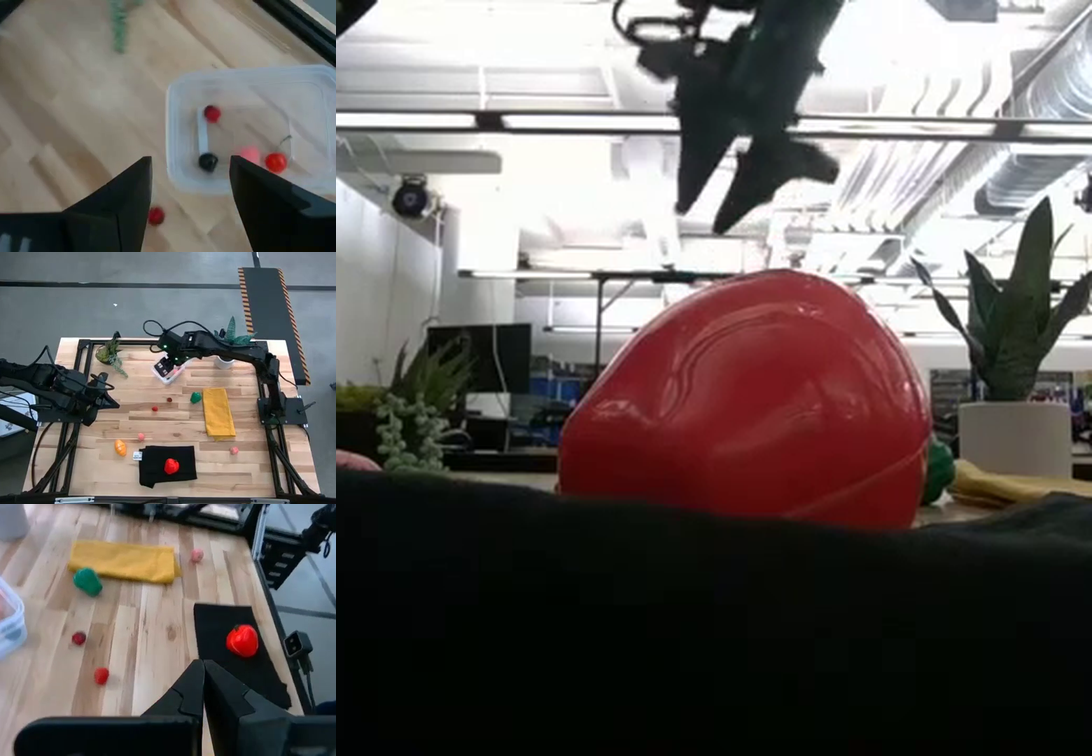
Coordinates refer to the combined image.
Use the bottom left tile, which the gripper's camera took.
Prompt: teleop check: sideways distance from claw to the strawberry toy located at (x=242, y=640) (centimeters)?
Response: Right by 9.4 centimeters

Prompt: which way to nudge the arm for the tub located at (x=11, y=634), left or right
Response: Left

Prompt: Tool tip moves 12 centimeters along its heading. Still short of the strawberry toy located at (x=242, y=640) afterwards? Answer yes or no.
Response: Yes

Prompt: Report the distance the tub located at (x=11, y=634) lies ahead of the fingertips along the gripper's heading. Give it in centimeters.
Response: 20.2 centimeters

